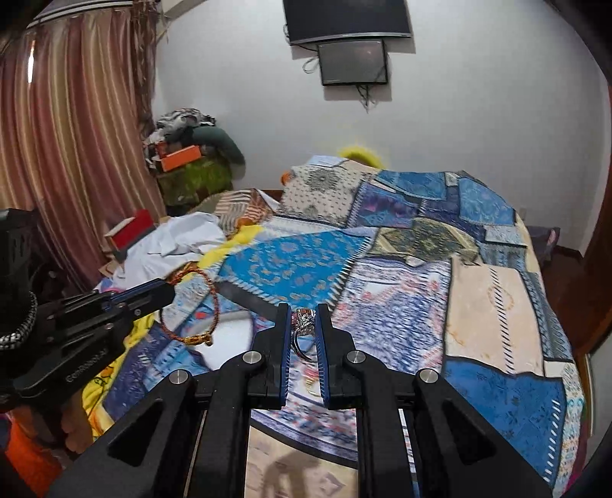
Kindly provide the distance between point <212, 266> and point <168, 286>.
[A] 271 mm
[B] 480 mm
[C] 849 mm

[A] 271 mm

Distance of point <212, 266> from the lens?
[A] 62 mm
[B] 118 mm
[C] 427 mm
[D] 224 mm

[C] 427 mm

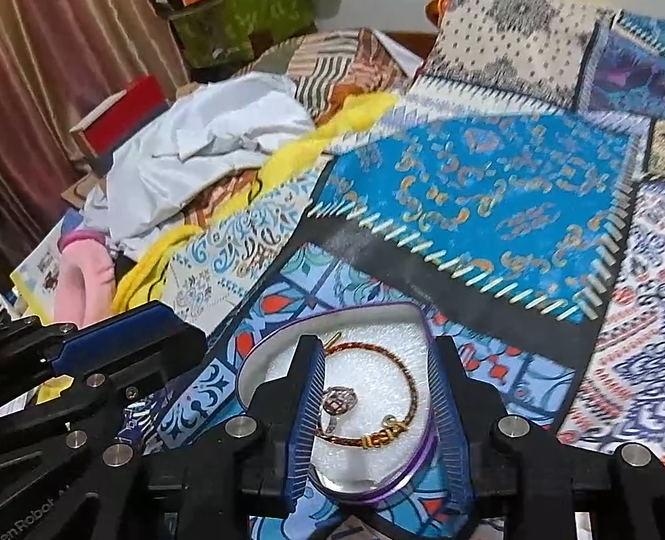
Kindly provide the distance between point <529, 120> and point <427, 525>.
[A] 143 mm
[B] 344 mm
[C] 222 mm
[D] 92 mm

[B] 344 mm

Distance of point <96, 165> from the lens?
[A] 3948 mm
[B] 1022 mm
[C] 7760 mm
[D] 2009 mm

[B] 1022 mm

